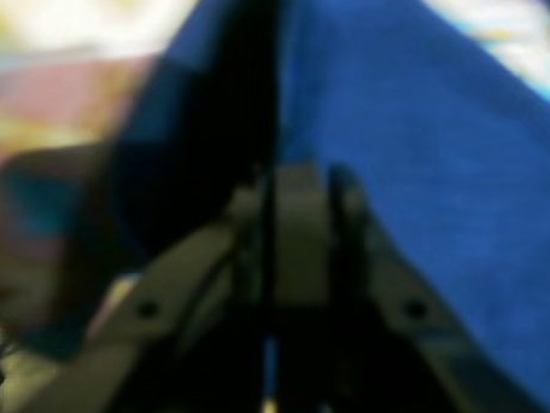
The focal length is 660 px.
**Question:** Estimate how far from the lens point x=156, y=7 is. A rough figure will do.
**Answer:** approx. 13 centimetres

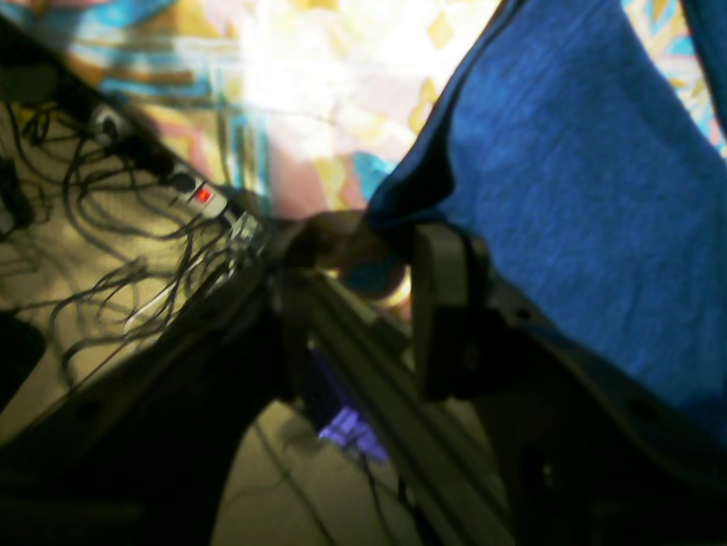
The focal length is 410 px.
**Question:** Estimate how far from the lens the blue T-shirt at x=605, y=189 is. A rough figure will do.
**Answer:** approx. 15 centimetres

